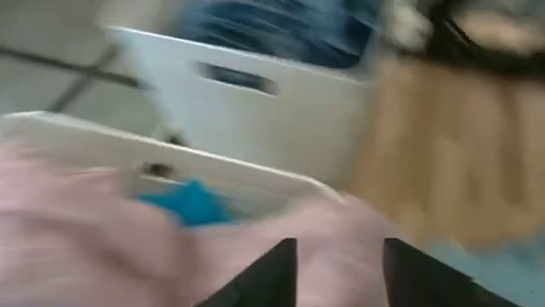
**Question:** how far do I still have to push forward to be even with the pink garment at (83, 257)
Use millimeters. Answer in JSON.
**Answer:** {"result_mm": 101}

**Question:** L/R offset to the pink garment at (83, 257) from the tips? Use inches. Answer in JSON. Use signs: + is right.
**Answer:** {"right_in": -6.4}

